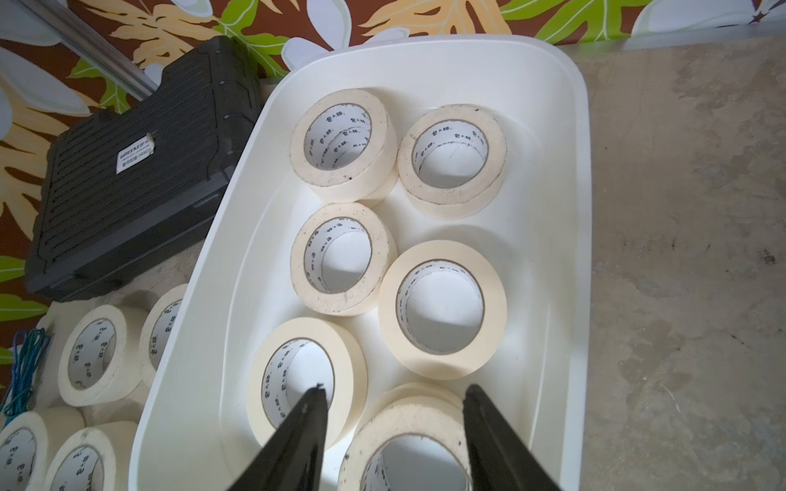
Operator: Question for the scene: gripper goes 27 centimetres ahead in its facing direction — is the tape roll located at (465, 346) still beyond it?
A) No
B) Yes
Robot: A) No
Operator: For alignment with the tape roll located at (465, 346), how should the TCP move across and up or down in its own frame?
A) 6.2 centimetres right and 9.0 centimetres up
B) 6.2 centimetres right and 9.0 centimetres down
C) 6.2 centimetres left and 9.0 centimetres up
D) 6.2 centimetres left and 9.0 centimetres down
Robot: B) 6.2 centimetres right and 9.0 centimetres down
